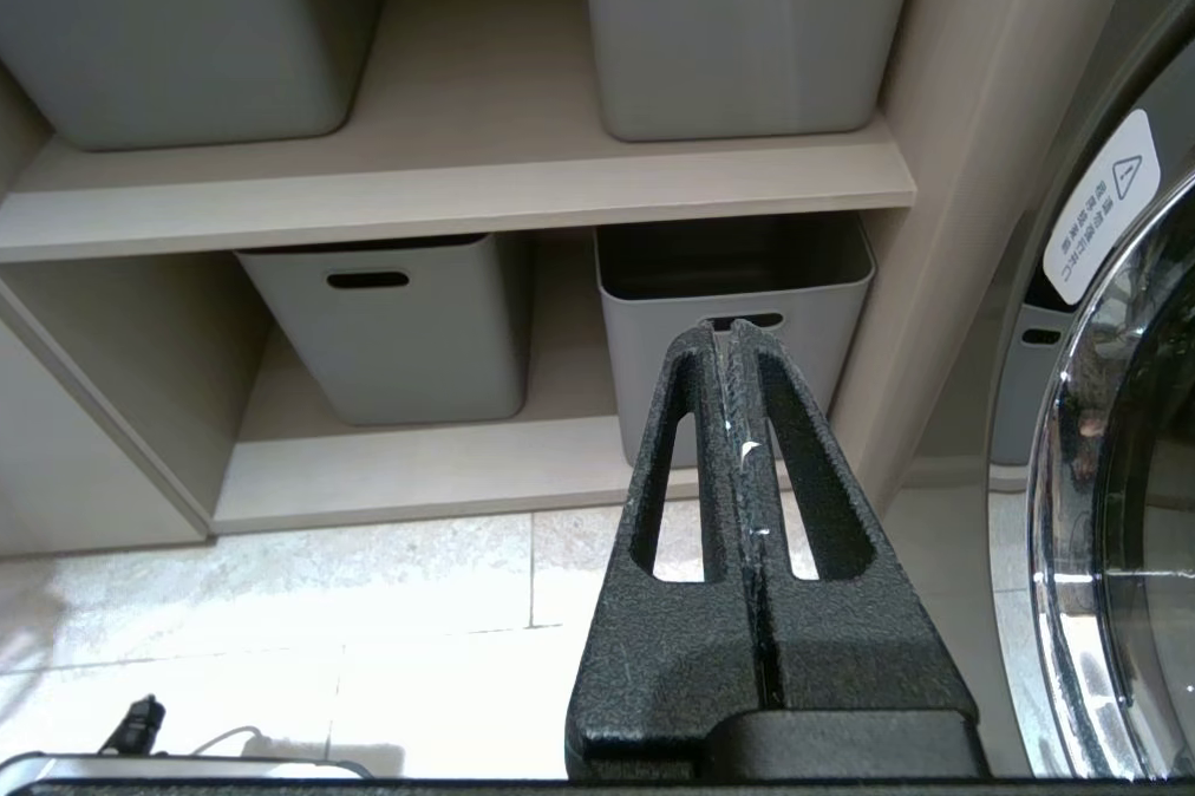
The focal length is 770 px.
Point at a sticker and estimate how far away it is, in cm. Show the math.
Location: (1122, 180)
Opposite edges: (1050, 280), (1152, 138)
Apparent size = sqrt((1152 - 1050)**2 + (280 - 138)**2) = 175 px
Real size ~ 8.1 cm
Depth = focal length * real size / apparent size = 770 * 8.1 / 175 = 35.6 cm
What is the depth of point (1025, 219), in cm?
43.5
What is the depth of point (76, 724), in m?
0.750
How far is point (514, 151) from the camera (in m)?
0.617
